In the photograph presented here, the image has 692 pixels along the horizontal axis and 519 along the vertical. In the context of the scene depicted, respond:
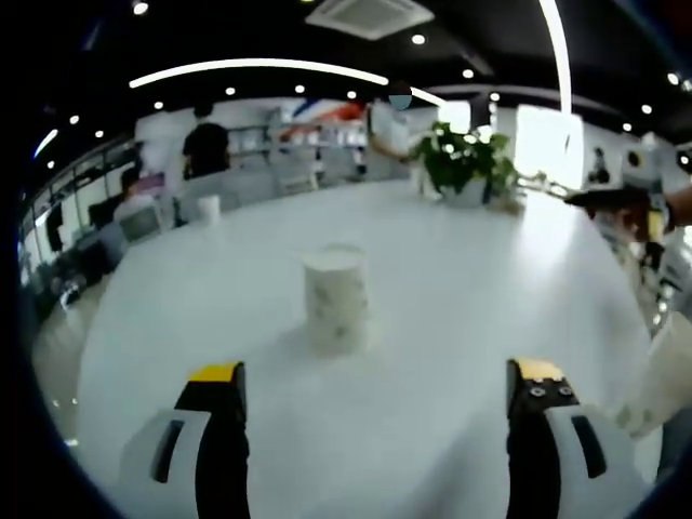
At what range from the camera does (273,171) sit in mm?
878

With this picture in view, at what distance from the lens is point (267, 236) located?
1.544ft

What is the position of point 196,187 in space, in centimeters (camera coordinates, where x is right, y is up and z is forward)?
(-67.2, 30.2, 66.2)

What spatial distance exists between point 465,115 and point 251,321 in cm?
617.7

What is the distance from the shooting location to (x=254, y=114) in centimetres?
356.4

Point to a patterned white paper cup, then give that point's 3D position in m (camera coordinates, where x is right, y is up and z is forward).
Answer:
[335, 297], at (-0.027, -0.025, 0.177)

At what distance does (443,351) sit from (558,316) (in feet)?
0.577

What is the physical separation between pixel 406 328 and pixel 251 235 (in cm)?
42.7

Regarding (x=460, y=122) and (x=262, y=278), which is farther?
(x=460, y=122)

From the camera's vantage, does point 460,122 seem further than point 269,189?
Yes

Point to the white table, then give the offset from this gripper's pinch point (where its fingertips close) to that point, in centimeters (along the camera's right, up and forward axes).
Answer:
(465,292), offset (12.4, 1.7, 15.3)

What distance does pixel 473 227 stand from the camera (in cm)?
51.6

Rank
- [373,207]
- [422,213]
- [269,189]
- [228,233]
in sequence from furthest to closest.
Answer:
[269,189], [373,207], [422,213], [228,233]

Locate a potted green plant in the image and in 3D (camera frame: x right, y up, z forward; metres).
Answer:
[465, 162], at (0.295, 0.321, 0.623)

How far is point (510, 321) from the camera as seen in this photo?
0.221 meters

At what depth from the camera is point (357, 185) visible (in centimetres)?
111.0

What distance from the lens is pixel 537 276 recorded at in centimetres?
30.7

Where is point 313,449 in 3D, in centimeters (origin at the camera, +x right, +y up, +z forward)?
(-3.8, -12.1, 11.3)

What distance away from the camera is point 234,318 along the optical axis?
229 millimetres

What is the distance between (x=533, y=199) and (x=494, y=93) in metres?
4.402
